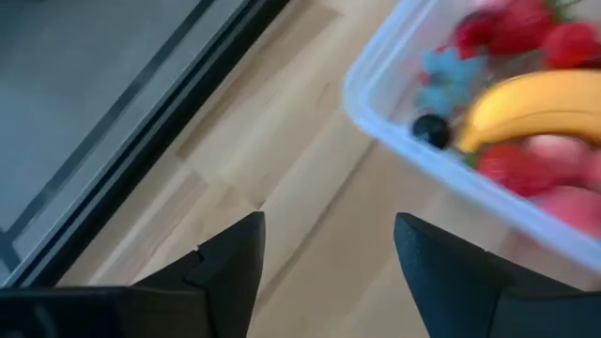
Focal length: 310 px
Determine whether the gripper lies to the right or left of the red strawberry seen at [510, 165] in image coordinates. left
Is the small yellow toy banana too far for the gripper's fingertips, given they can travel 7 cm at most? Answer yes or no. yes
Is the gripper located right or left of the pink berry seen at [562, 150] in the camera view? left
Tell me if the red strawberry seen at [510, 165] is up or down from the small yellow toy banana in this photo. down
